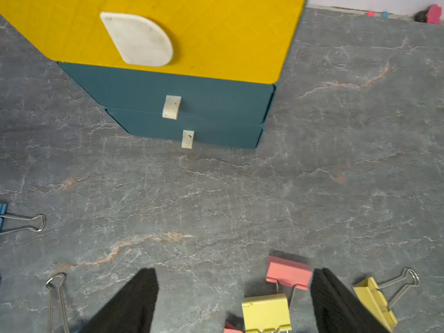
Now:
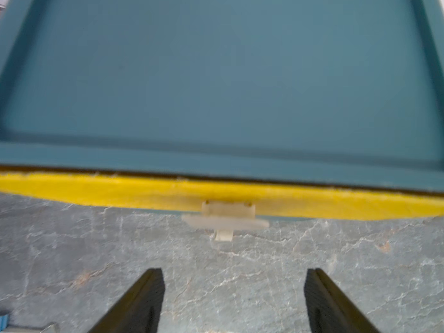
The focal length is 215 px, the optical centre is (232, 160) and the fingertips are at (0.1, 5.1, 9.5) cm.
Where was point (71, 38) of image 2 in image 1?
out of view
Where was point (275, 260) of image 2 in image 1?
[236, 181]
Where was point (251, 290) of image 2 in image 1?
[212, 203]
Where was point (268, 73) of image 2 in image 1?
out of view
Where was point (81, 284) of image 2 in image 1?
[67, 186]
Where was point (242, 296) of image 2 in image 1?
[203, 207]
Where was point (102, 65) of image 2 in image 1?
out of view
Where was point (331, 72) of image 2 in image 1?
out of view
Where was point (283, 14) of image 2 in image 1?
out of view
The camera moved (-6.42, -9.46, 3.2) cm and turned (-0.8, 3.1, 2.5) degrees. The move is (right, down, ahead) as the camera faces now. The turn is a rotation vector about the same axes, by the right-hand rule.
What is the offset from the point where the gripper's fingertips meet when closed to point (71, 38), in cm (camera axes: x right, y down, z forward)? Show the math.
In image 1: out of view, so can't triangulate
Depth by eye ~ 7.9 cm
Right of the camera ~ -5.9 cm
Down from the camera ~ -4.2 cm
Offset = (right, down, depth) - fingertips = (-5.9, -4.2, 7.9) - (0.1, 5.1, 9.5) = (-6.0, -9.3, -1.6) cm
If I closed now, would that point be between the fingertips? no
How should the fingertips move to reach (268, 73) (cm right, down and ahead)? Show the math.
In image 1: out of view, so can't triangulate
Depth by eye ~ 8.1 cm
Right of the camera ~ 1.3 cm
Down from the camera ~ -3.0 cm
Offset = (right, down, depth) - fingertips = (1.3, -3.0, 8.1) - (0.1, 5.1, 9.5) = (1.2, -8.1, -1.4) cm
If I closed now, would that point be between the fingertips? no
